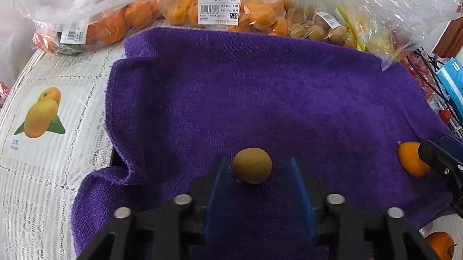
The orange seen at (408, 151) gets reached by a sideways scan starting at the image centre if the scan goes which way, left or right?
right
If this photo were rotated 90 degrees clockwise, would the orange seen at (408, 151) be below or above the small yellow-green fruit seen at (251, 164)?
below
